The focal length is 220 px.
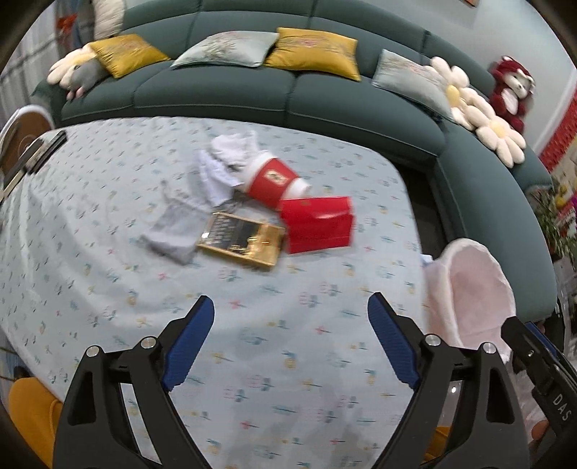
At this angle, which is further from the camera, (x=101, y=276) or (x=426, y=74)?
(x=426, y=74)

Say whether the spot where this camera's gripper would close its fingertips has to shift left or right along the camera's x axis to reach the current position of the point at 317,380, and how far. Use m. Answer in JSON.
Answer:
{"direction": "right", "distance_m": 0.030}

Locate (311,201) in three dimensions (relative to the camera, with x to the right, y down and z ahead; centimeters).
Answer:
(2.6, -3.9, 25.7)

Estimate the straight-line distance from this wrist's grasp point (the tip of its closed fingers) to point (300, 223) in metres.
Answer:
0.134

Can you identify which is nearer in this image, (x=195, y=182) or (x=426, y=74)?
(x=195, y=182)

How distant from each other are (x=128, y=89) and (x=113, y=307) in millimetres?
1033

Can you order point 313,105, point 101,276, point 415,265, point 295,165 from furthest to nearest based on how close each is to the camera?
1. point 313,105
2. point 295,165
3. point 415,265
4. point 101,276

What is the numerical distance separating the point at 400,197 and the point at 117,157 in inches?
21.88

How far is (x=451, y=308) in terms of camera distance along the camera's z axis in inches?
8.80

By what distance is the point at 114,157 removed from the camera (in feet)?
1.066

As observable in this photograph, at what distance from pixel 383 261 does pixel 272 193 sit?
0.590 feet

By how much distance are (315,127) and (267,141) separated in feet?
1.545

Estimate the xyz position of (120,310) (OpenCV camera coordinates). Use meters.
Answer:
(-0.200, 0.090, 0.196)

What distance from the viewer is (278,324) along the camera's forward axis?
0.226 m

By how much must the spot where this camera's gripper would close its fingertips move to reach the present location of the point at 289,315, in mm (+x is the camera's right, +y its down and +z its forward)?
(1, 54, 103)

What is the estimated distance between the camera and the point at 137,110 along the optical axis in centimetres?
69.9

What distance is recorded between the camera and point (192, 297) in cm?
22.6

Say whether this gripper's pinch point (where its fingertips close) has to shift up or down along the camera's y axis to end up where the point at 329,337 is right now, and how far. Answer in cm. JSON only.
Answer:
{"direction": "down", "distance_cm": 7.9}

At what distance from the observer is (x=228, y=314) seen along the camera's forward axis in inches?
8.80

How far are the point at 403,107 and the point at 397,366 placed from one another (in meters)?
1.012

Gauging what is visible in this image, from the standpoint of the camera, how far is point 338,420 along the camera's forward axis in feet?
0.566

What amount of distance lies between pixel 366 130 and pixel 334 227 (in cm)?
67.1

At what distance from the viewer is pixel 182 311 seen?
21.5 cm

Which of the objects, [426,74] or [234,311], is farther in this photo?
[426,74]

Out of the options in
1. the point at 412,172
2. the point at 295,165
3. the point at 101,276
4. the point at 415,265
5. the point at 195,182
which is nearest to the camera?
the point at 101,276

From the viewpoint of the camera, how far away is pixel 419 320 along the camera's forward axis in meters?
0.245

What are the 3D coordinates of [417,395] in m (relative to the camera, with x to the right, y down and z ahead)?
(0.038, 0.048, 0.045)
